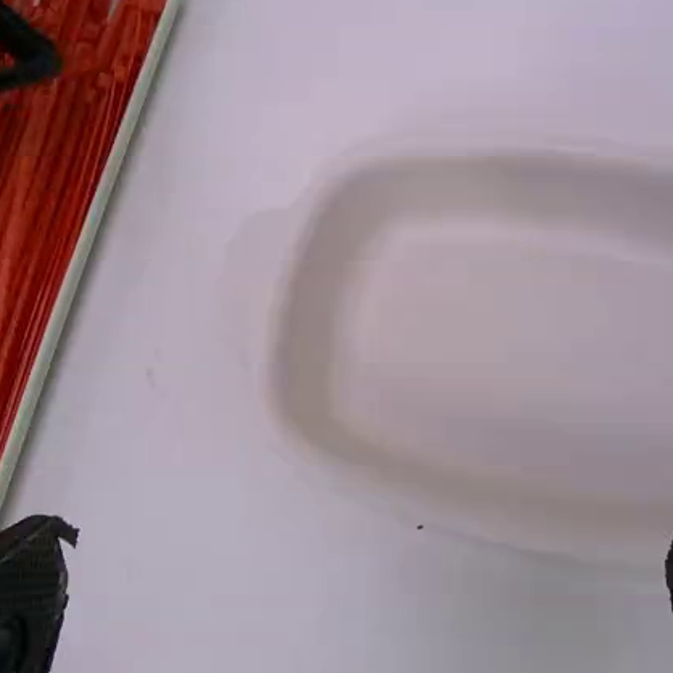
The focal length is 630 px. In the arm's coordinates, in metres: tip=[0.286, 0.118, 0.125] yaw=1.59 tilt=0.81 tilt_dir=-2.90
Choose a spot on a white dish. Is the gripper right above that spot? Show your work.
White dish: at (546, 351)
Spot straight below the gripper: (461, 542)
Gap right in the image ≈ 0.034 m
Gap up in the image ≈ 0.072 m
Image right, in the arm's axes = (cos(yaw), sin(yaw)) = (cos(1.59), sin(1.59)) = (-0.019, 1.000)
Image up, in the arm's axes = (-sin(yaw), cos(yaw)) = (-1.000, -0.019)
Move = gap right × image right + gap up × image up = 0.034 × (-0.019, 1.000) + 0.072 × (-1.000, -0.019) = (-0.073, 0.033) m
New position = tip + move = (0.286, 0.118) + (-0.073, 0.033) = (0.213, 0.151) m
Length of the move = √((-0.073)² + 0.033²) = 0.080 m
Lined up (within 0.02 m)? 0.080 ≥ 0.02, so no
